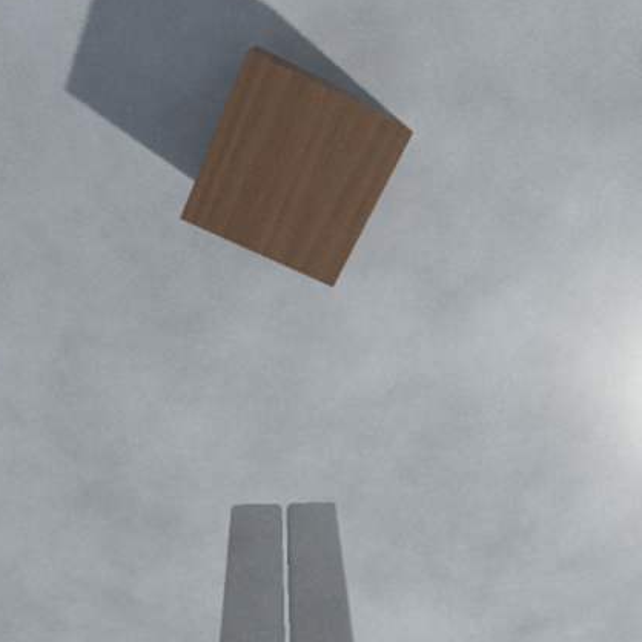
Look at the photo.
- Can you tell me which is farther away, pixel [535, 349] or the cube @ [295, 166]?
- Pixel [535, 349]
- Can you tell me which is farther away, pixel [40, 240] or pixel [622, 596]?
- Pixel [622, 596]
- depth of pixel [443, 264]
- 30.9 centimetres
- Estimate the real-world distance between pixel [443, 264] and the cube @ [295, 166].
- 9.9 centimetres
